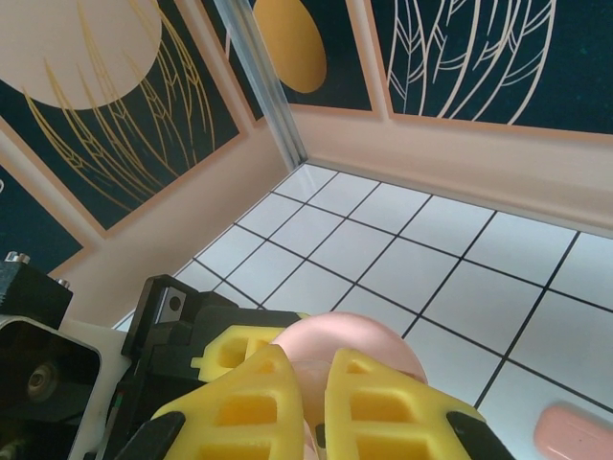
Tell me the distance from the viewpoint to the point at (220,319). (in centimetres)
13.3
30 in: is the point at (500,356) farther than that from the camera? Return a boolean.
False
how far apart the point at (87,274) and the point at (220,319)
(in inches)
23.9
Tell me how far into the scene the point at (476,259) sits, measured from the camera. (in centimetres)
47.9
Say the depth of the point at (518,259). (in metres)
0.458
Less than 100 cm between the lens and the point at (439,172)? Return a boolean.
True
